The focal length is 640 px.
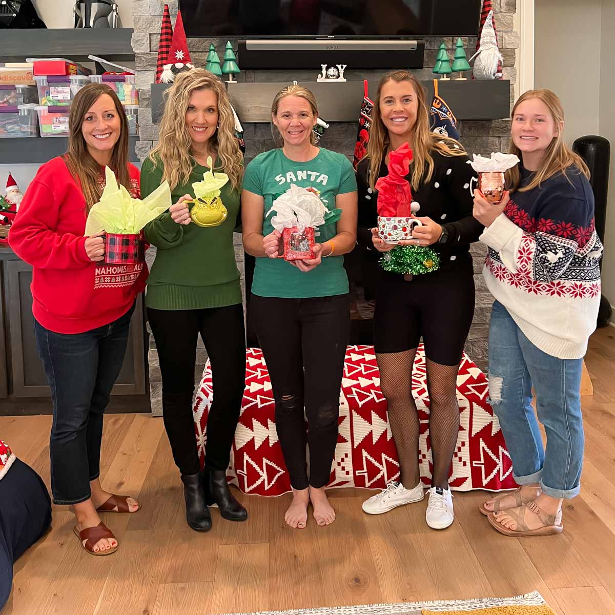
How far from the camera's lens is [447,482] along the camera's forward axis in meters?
2.27

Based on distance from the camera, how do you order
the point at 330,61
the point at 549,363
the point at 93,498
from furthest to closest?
the point at 330,61
the point at 93,498
the point at 549,363

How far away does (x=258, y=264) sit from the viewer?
206cm

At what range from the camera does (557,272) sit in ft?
6.12

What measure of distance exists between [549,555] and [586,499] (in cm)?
45

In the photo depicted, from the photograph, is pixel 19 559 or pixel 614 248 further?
pixel 614 248

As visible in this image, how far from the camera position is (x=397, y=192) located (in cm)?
188

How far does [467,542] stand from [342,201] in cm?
118

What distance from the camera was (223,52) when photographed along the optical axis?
3.12 metres

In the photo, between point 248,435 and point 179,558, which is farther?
point 248,435

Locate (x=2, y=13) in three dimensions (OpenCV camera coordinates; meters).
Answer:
(-1.60, -1.54, 3.36)

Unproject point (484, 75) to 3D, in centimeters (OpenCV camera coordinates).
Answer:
(84, -110, 302)

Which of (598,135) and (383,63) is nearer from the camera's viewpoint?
(383,63)

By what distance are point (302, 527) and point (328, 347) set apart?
2.15 feet

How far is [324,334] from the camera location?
6.59ft

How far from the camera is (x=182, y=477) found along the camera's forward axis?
2.23 meters

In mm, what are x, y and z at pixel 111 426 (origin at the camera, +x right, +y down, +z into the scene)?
(-955, 582, 3133)

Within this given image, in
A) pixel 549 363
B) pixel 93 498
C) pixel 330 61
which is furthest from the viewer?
pixel 330 61

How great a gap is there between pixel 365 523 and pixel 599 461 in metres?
1.11

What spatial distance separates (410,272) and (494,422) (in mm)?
788

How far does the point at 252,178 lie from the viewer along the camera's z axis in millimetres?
1986

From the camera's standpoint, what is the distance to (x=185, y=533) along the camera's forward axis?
2182mm

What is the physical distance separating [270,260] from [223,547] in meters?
0.95
